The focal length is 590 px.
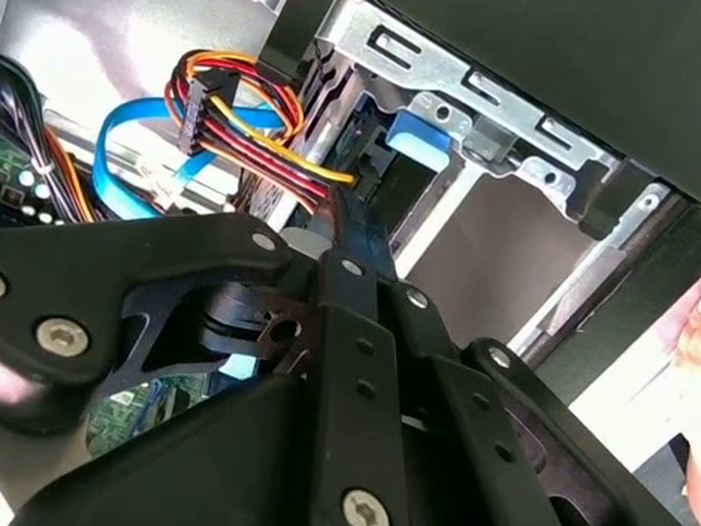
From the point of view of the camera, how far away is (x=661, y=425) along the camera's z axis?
1.450 ft

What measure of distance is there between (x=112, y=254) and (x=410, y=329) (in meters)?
0.059

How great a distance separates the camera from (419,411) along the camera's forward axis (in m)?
0.103

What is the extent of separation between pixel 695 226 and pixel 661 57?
0.047 m

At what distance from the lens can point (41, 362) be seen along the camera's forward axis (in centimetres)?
6.6

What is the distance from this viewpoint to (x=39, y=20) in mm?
274

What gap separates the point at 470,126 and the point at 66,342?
115mm

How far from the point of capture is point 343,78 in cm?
19.1

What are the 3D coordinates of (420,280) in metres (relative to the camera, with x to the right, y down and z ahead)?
(0.036, 0.009, 0.308)

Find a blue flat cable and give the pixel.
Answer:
(103,163)

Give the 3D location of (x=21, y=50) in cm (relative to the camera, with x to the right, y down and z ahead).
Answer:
(-16.2, -10.5, 27.9)

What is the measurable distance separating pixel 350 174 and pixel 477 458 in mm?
94

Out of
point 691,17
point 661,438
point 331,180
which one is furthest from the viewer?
point 661,438

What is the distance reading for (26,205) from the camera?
0.293 meters

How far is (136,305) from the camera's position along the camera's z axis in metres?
0.090

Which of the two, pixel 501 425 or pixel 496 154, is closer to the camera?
pixel 501 425

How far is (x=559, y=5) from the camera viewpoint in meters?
0.127

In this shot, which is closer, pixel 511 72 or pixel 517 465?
pixel 517 465
